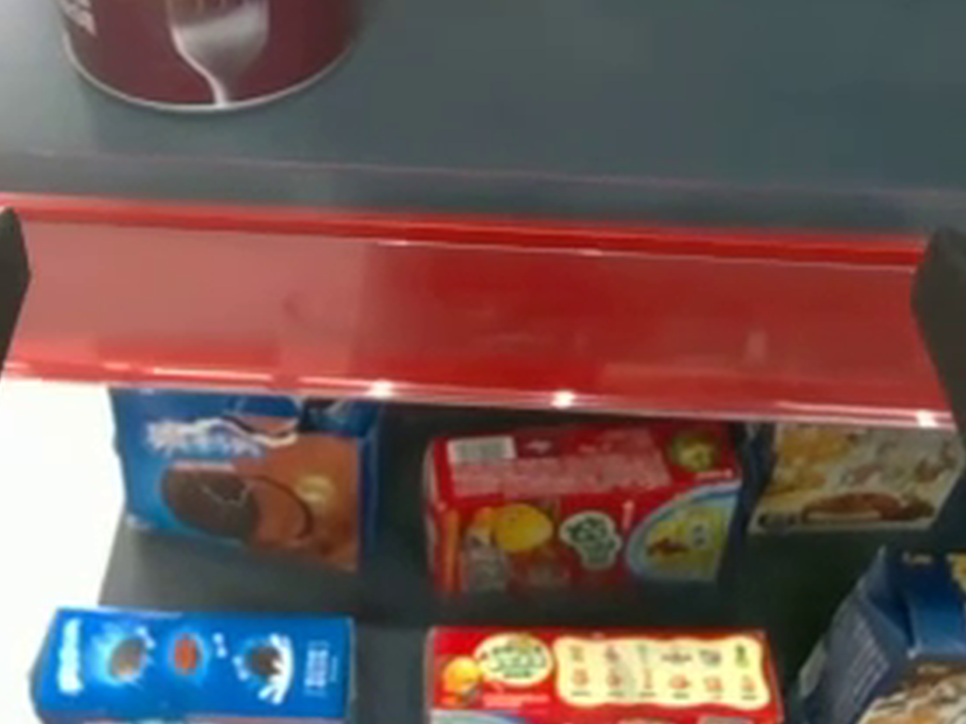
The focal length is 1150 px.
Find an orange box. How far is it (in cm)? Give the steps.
Location: (582, 711)
Edge pixels: (428, 711), (782, 711)
Apparent size = 782 - 428 = 354 px
Physical size ≈ 14.7 cm
Depth = focal length × physical size / apparent size = 1150 × 14.7 / 354 = 47.8 cm
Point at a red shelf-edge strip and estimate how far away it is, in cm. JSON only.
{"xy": [523, 313], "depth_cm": 22.7}
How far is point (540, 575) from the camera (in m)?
0.576
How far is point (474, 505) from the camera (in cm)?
54.1
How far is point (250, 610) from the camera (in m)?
0.581
